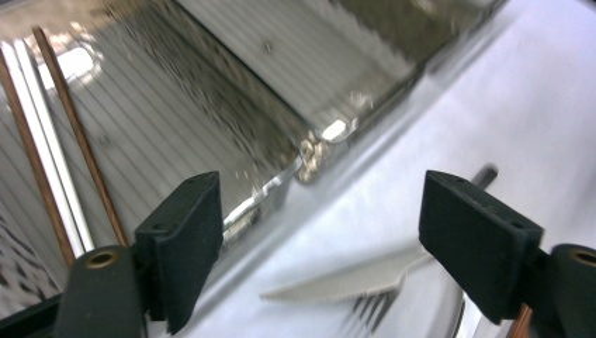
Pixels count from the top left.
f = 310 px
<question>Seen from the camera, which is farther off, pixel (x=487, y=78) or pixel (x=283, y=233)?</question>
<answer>Pixel (x=487, y=78), by depth.</answer>
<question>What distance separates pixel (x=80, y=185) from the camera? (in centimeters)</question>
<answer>That's 21.7 centimetres.</answer>
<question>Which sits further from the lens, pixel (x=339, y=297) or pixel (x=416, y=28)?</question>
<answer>It would be pixel (x=416, y=28).</answer>
